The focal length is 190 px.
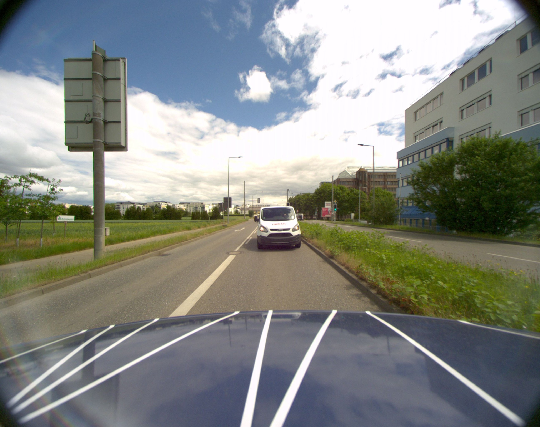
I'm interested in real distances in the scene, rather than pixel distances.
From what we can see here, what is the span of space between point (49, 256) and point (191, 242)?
767 centimetres

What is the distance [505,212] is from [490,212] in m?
0.50

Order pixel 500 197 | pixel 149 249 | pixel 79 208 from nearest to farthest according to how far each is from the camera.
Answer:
pixel 149 249 < pixel 500 197 < pixel 79 208

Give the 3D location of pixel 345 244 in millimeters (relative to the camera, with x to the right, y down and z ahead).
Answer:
(2543, 996, 6480)

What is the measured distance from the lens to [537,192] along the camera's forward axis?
950 cm

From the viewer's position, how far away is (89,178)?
6.57 m

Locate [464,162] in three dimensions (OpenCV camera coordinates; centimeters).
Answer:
(1198, -329, 1176)

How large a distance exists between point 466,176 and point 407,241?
207 inches

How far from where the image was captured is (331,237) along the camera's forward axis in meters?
7.70

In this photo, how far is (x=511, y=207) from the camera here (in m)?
9.95

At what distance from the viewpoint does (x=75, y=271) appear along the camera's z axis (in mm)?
5483

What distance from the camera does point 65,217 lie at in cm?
1588

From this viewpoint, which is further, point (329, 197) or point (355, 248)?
point (329, 197)

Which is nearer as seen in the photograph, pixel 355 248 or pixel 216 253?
pixel 355 248

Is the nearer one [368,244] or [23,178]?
[368,244]

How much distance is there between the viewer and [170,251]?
8.84 m

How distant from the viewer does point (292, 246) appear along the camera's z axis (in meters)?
9.71

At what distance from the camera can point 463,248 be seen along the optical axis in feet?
28.6

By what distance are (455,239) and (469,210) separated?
1.85m

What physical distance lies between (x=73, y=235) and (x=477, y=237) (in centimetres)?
3268

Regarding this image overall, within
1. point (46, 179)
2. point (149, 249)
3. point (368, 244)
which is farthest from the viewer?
point (46, 179)

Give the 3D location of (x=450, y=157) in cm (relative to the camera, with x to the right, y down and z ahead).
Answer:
(1145, -368, 1212)

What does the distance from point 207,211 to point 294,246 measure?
197ft
